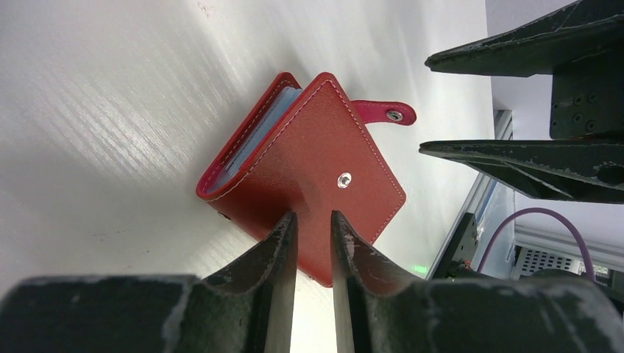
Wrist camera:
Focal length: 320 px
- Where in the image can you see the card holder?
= 305,166
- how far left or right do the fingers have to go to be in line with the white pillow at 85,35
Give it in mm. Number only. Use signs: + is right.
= Not in this picture.
